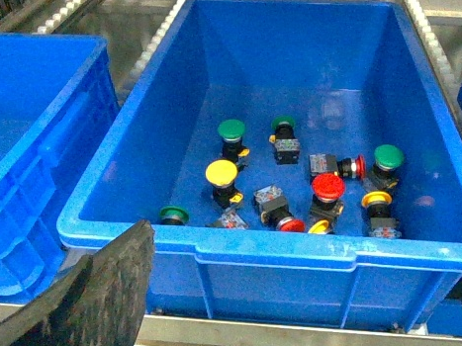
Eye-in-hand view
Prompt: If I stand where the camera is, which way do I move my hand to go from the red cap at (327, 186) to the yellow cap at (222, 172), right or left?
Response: left

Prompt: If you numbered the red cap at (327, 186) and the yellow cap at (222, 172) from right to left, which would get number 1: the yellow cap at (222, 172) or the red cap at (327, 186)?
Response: the red cap

